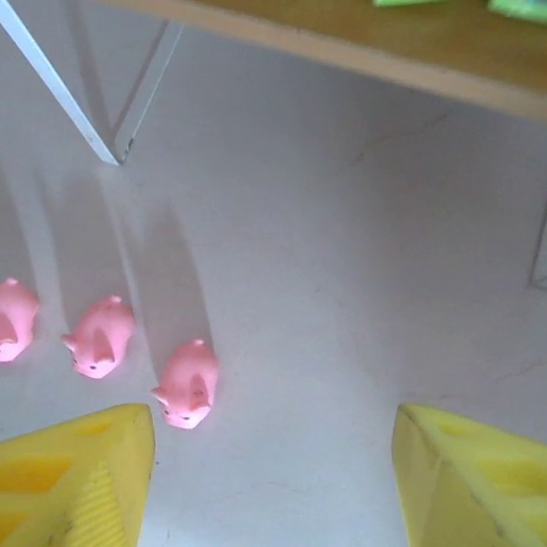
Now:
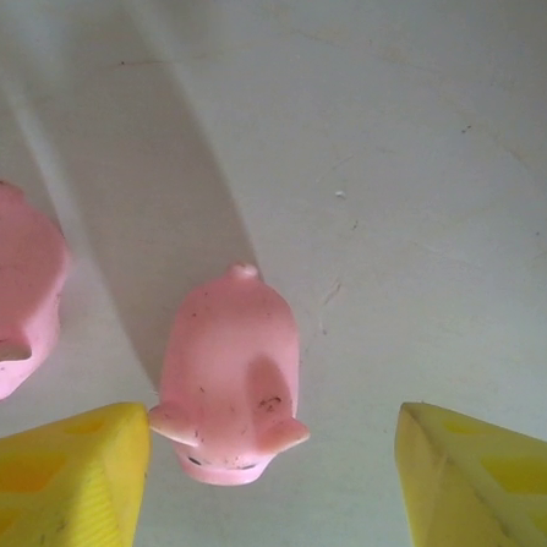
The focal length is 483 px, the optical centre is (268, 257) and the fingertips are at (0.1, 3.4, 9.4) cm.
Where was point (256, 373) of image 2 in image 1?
[194, 380]
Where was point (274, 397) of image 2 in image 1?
[200, 391]
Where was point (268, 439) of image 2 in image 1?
[193, 406]
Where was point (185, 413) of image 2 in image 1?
[165, 391]
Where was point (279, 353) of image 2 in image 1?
[205, 374]
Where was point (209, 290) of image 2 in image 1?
[183, 347]
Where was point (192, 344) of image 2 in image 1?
[172, 366]
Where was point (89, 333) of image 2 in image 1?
[137, 357]
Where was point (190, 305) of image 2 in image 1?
[174, 351]
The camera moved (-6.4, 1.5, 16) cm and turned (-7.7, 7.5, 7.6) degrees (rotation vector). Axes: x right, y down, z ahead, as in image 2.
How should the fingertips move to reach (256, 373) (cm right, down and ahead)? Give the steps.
In image 1: (194, 380)
Lens distortion: small
Without the rotation = (194, 380) rotated by (7.7, -7.5, -7.6) degrees = (143, 328)
Shift in x = 143 - 256 = -113 px
Pixels from centre = 143 - 268 = -125 px
Depth = (focal length · move right - pixels from centre · move ahead) / shift = (483 · (-6.4) - (-125) · 16) / (-113) = (-3091.2 - (-2000)) / (-113) = -1091.2 / (-113) = 9.7 cm
Right of the camera = (x - centre x) · depth / focal length = (256 - 268) · 9.7 / 483 = -0.2 cm
Down from the camera = (y - centre y) · depth / focal length = (373 - 257) · 9.7 / 483 = 2.3 cm
Offset = (right, down, depth) - fingertips = (-0.2, 2.3, 9.7) - (0.1, 3.4, 9.4) = (-0.3, -1.1, 0.3) cm
Between the fingers? maybe
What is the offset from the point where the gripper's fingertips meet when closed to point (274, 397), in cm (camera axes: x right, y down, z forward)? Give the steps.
In image 1: (200, 391)
Lens distortion: small
Without the rotation = (200, 391) rotated by (7.7, -7.5, -7.6) degrees = (151, 338)
Shift in x = 151 - 274 = -123 px
Pixels from centre = 151 - 268 = -117 px
Depth = (focal length · move right - pixels from centre · move ahead) / shift = (483 · (-6.4) - (-117) · 16) / (-123) = (-3091.2 - (-1872)) / (-123) = -1219.2 / (-123) = 9.9 cm
Right of the camera = (x - centre x) · depth / focal length = (274 - 268) · 9.9 / 483 = 0.1 cm
Down from the camera = (y - centre y) · depth / focal length = (397 - 257) · 9.9 / 483 = 2.9 cm
Offset = (right, down, depth) - fingertips = (0.1, 2.9, 9.9) - (0.1, 3.4, 9.4) = (0.0, -0.5, 0.5) cm
Between the fingers? maybe
